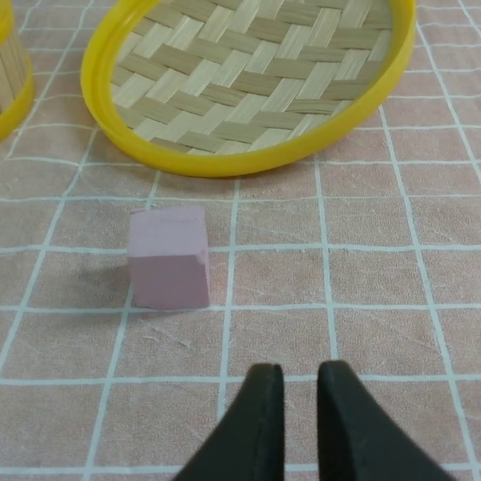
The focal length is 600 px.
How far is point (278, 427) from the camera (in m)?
0.089
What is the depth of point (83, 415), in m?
0.245
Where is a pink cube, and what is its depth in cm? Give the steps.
Pixel: (168, 257)
Edges: (166, 207), (170, 309)
Size in the image = sqrt((170 - 166)^2 + (309 - 207)^2) = 102 px
Real size: about 4.8 cm
Depth = focal length * real size / size in the image = 600 * 4.8 / 102 = 28.2 cm
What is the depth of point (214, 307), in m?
0.286
